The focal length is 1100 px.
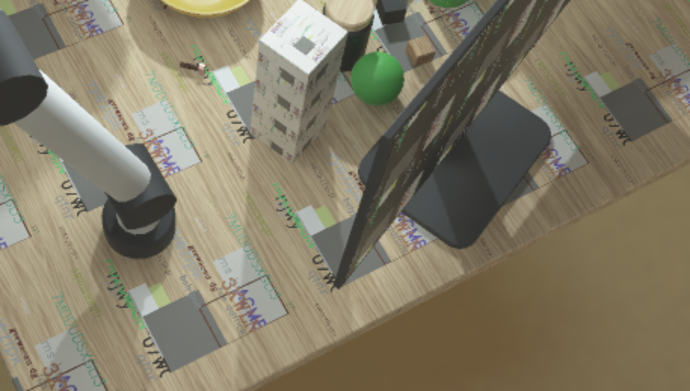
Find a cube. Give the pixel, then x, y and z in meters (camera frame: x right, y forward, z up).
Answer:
[391,8], at (0.060, 1.411, 0.241)

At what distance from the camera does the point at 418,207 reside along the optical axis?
4.317 ft

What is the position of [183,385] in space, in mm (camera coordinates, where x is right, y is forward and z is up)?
(-177, 1198, -208)

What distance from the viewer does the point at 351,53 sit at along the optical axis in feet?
4.437

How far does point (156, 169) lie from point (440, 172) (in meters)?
0.362

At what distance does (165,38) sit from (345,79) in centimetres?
23.3

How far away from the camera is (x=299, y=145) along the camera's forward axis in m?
1.304

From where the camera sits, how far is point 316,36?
3.826 ft

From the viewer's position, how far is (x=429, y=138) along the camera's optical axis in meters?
1.043

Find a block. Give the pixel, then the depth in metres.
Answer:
[420,50], 1.395 metres

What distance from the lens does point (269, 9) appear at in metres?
1.423

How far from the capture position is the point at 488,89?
1208mm

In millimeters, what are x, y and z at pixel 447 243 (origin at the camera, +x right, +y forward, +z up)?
(122, 1305, -57)

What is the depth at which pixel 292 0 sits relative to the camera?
1.433 m

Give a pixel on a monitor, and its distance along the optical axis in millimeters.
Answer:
(473,83), 1072 millimeters
